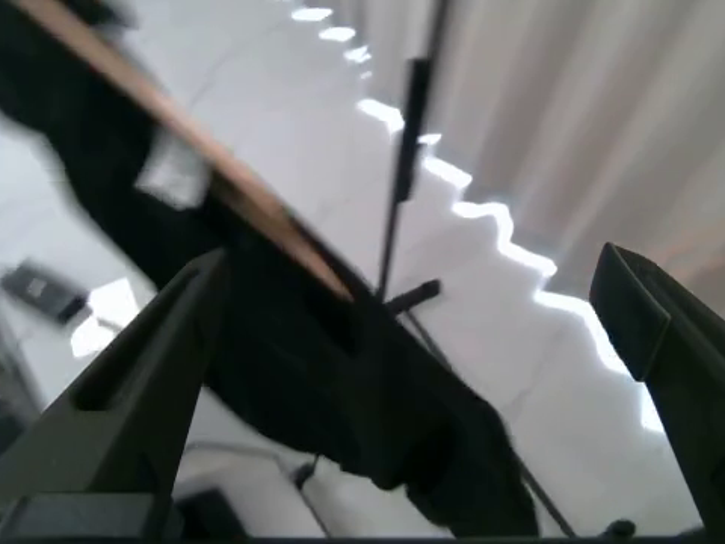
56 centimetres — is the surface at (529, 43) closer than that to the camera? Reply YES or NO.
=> NO.
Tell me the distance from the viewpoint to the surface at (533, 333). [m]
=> About 1.243 metres from the camera.
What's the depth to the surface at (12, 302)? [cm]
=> Somewhere near 125.5 centimetres.
